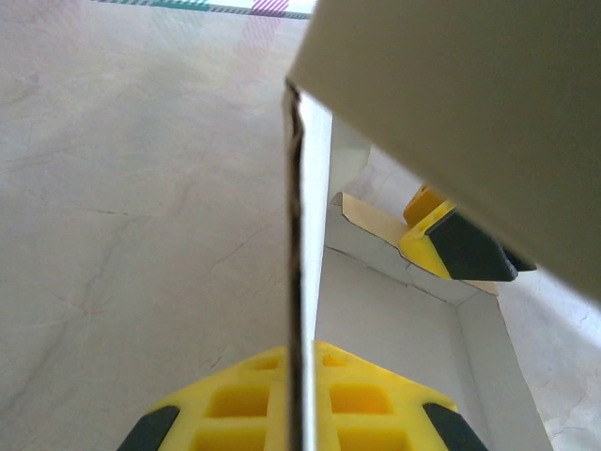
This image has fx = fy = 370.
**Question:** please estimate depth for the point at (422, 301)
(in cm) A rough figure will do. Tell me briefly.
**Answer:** The point at (422, 301) is at a depth of 30cm.

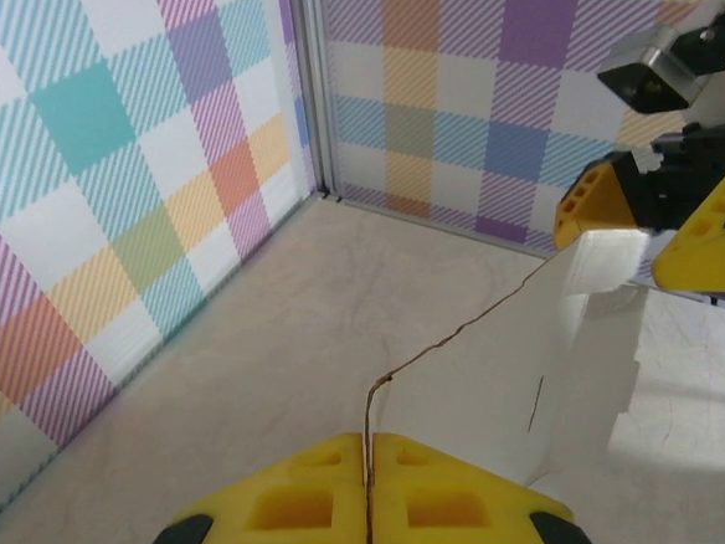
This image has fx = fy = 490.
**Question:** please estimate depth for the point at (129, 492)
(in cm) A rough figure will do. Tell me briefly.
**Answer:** The point at (129, 492) is at a depth of 51cm.

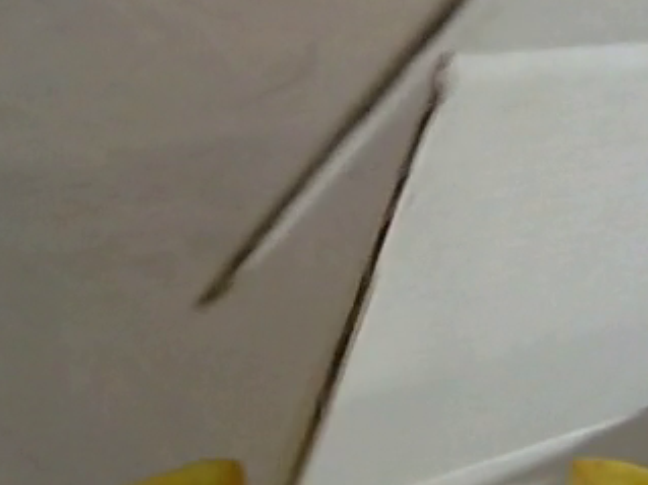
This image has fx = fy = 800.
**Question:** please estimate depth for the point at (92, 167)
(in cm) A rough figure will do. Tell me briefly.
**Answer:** The point at (92, 167) is at a depth of 29cm.

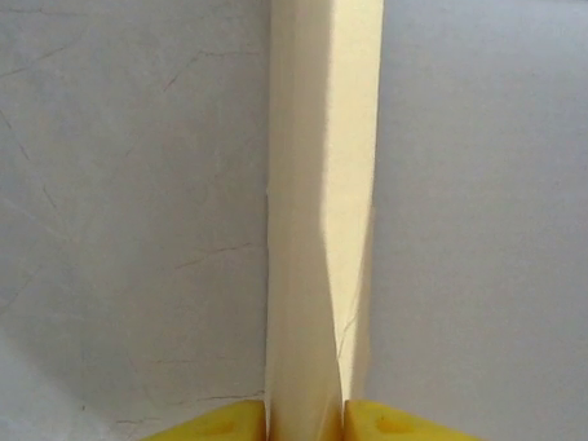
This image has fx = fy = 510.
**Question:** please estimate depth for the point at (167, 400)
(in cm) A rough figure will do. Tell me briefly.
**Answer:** The point at (167, 400) is at a depth of 11cm.

